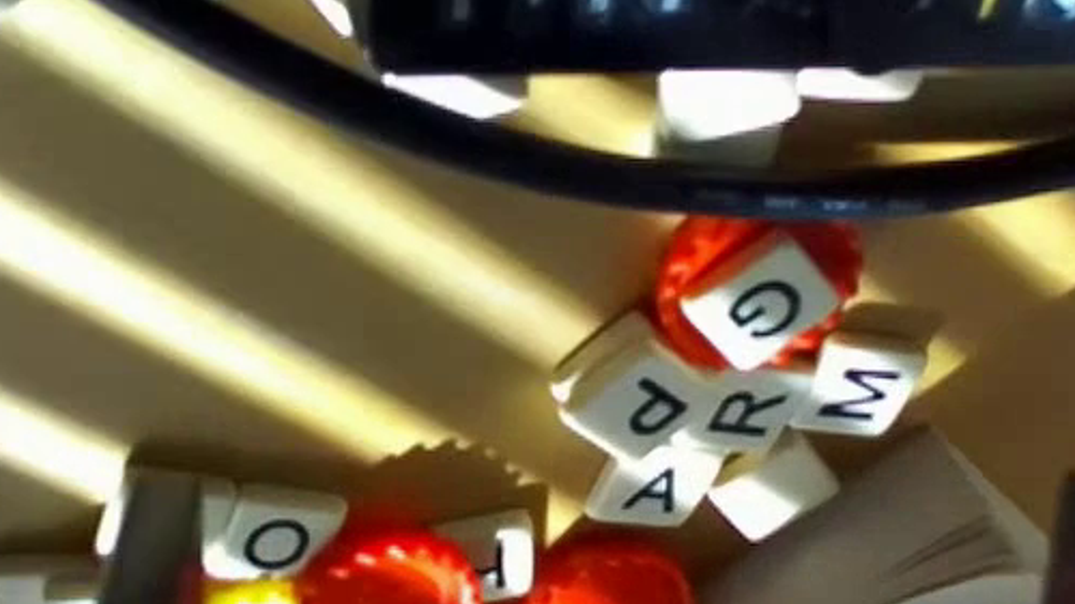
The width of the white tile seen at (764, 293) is 0.02 m.
